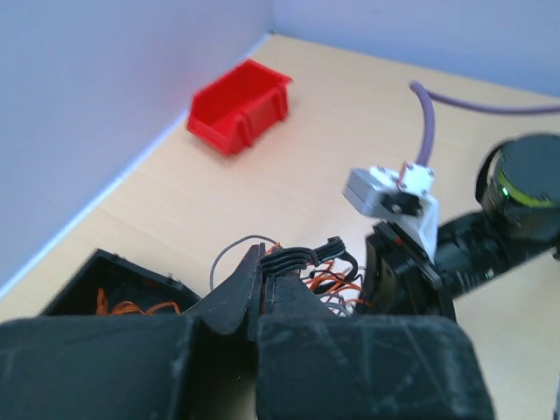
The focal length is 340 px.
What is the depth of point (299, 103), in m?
0.698
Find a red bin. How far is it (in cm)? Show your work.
Pixel: (220, 122)
Endpoints: (201, 138), (280, 73)
Span in pixels = √((280 - 201)² + (138 - 73)²) = 102 px
Physical span ≈ 18.8 cm
Depth = focal length · physical span / span in pixels = 340 · 18.8 / 102 = 62.7 cm
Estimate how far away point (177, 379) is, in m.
0.034
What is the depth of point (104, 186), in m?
0.609
